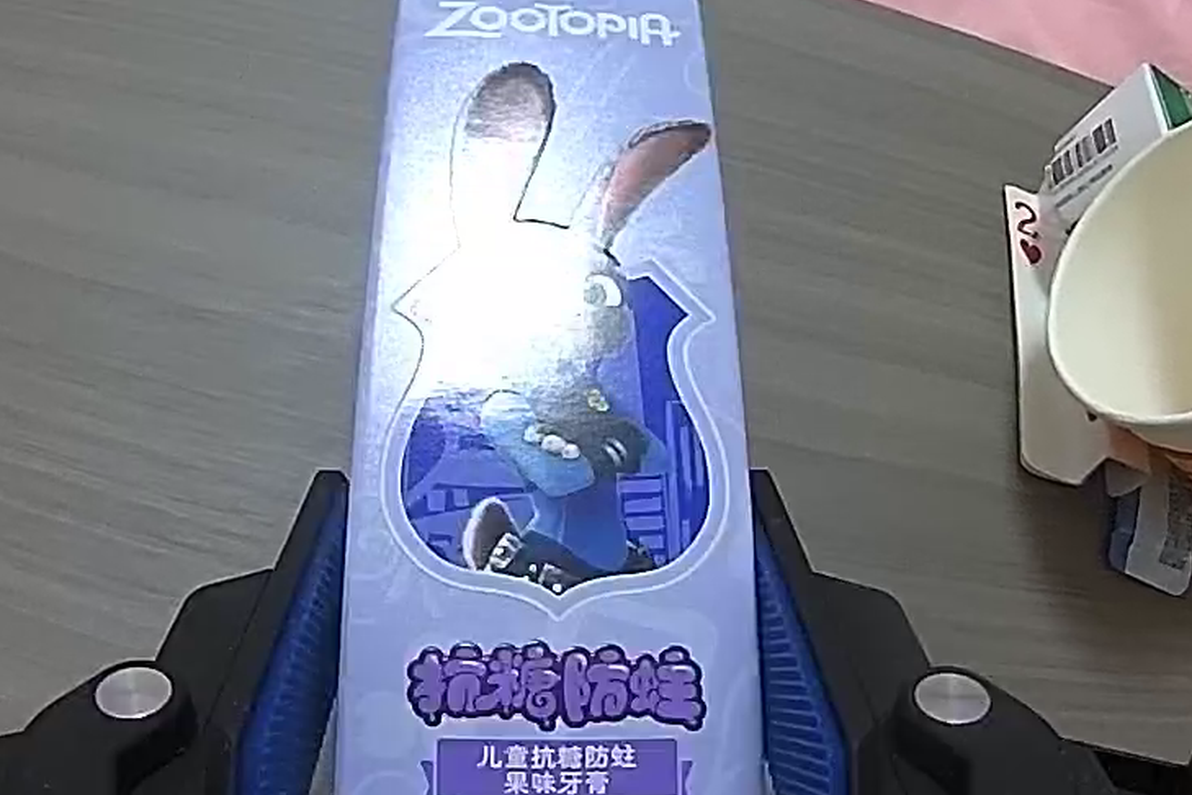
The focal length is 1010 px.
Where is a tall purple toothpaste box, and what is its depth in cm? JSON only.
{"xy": [548, 718], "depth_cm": 9.1}
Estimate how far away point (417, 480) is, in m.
0.103
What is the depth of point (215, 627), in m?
0.085
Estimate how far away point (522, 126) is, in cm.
12.7
